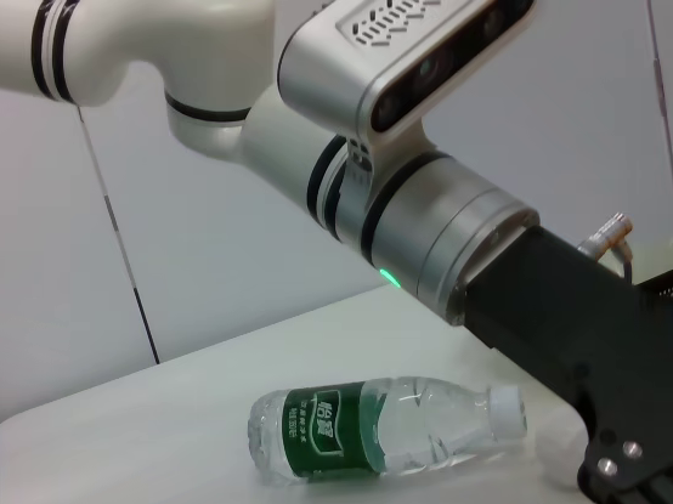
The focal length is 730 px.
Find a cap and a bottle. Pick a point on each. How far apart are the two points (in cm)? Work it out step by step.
Cap: at (507, 407), depth ≈ 44.1 cm
Bottle: at (383, 425), depth ≈ 45.1 cm
Offset across the image ≈ 7.4 cm
Depth offset = 45.1 - 44.1 = 1.0 cm
Total distance = sqrt(offset across the image^2 + depth offset^2) = sqrt(7.4^2 + 1.0^2) = 7.5 cm
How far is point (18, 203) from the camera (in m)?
0.855
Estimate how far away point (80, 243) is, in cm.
88.2
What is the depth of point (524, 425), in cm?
44.4
